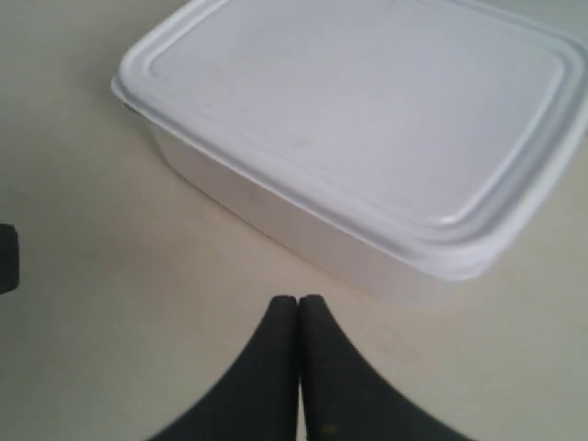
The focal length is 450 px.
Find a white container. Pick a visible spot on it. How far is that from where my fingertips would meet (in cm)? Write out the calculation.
Where the fingertips would meet: at (298, 330), depth ≈ 12.0 cm
White container: at (378, 133), depth ≈ 18.1 cm
Forward = object depth - fingertip depth = 18.1 - 12.0 = 6.1 cm
Right of the fingertips ≈ 3.3 cm
Down from the fingertips ≈ -6.2 cm
Straight-line distance = √(forward² + right² + down²) = √(6.1² + 3.3² + (-6.2)²) = 9.3 cm
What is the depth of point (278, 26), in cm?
22.7
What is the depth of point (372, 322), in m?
0.20
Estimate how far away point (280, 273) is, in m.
0.22
